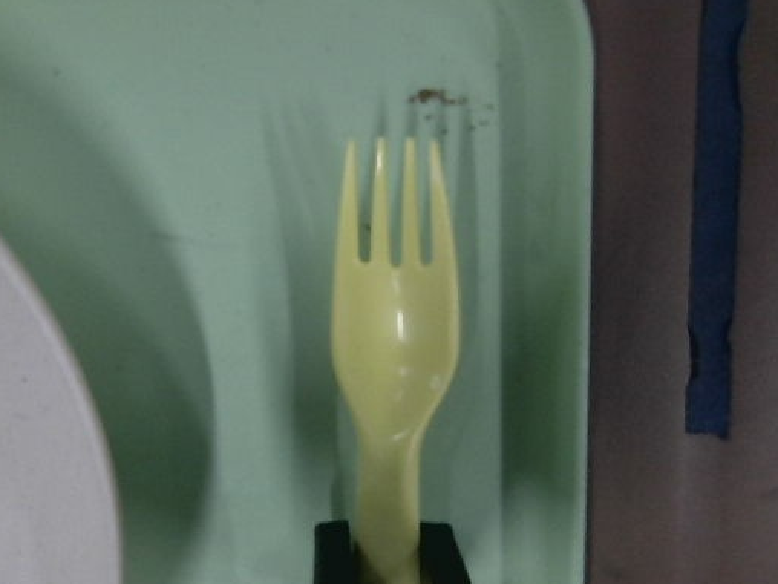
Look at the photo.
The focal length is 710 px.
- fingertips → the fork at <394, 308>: 6.3 centimeters
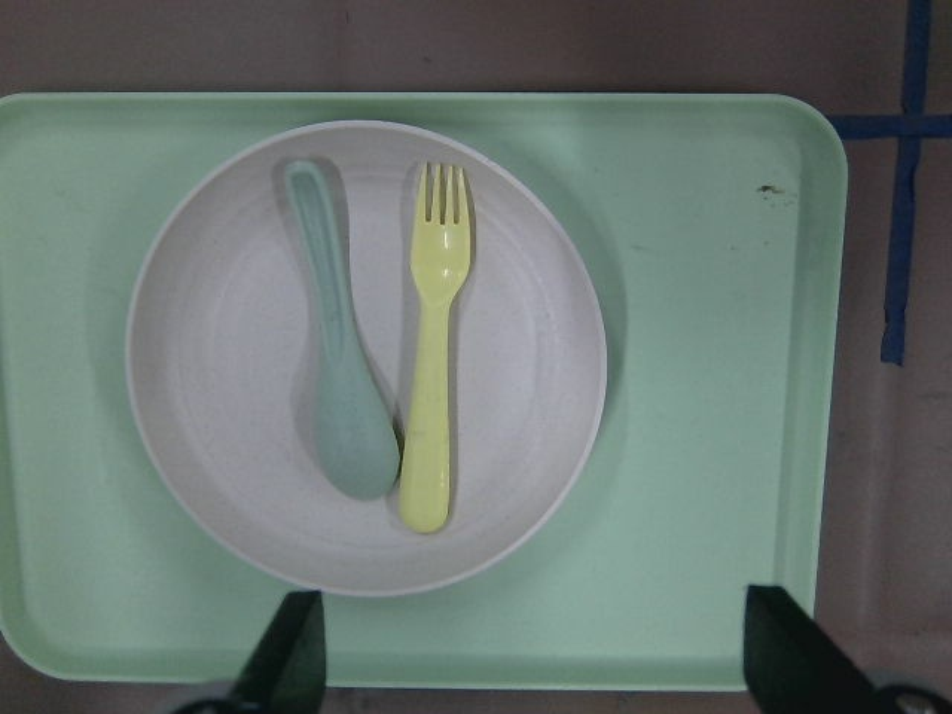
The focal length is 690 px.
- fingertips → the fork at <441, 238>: 16.9 centimeters
